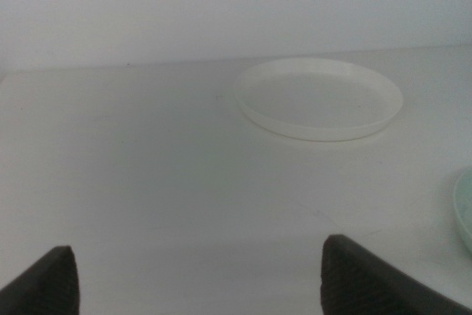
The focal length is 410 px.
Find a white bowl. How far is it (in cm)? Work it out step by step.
Position in the image: (317, 98)
Edge pixels: (232, 93), (402, 106)
Apparent size = √((402 - 232)² + (106 - 93)²) = 170 px
True size ≈ 19.2 cm
Distance from the camera = focal length · true size / apparent size = 410 · 19.2 / 170 = 46.3 cm
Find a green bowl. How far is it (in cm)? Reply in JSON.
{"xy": [471, 219], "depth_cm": 32.8}
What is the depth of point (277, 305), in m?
0.269
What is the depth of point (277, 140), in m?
0.440
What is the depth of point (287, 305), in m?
0.270
